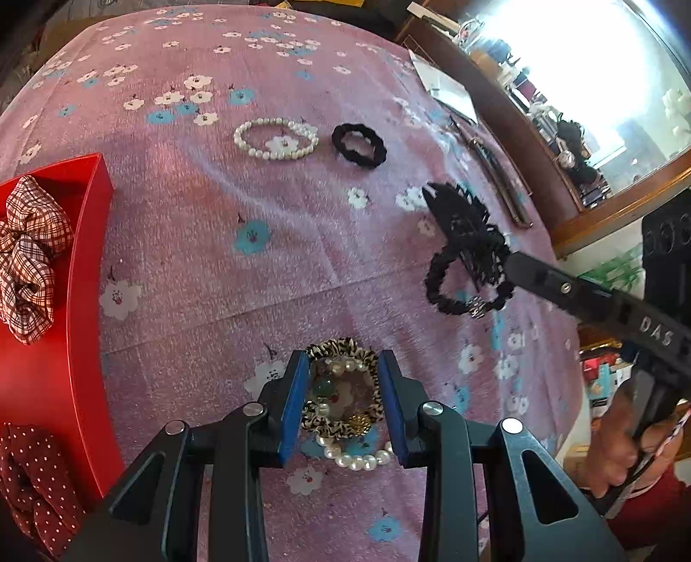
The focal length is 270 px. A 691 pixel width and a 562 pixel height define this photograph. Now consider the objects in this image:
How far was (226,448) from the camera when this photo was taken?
55 mm

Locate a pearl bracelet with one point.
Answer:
(359, 459)

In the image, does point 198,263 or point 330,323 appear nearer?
point 198,263

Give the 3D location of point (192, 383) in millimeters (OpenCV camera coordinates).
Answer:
(-77, 51, 112)

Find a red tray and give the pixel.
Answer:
(86,242)

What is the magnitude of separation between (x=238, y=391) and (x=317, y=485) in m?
0.071

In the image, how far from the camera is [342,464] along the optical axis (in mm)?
124

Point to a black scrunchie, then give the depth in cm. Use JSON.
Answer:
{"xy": [359, 145], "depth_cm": 23.1}

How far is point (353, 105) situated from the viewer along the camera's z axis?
0.257 meters

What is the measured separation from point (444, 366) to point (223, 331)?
0.155 metres

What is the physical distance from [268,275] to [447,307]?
105mm

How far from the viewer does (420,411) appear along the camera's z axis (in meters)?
0.073

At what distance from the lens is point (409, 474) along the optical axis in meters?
0.142

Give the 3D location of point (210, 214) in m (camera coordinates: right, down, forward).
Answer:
(-0.083, -0.041, 0.146)

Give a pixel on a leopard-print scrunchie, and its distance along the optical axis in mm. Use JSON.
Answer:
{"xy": [342, 386], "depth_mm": 147}

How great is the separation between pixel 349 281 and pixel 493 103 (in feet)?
2.433

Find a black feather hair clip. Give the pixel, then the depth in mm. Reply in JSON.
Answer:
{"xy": [459, 212], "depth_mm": 215}

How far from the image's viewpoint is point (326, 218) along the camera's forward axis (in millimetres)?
184

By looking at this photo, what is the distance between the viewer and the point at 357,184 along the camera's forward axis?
0.689 ft

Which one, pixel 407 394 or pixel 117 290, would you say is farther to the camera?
pixel 117 290

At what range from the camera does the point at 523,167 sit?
1.737ft

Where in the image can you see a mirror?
(613,79)
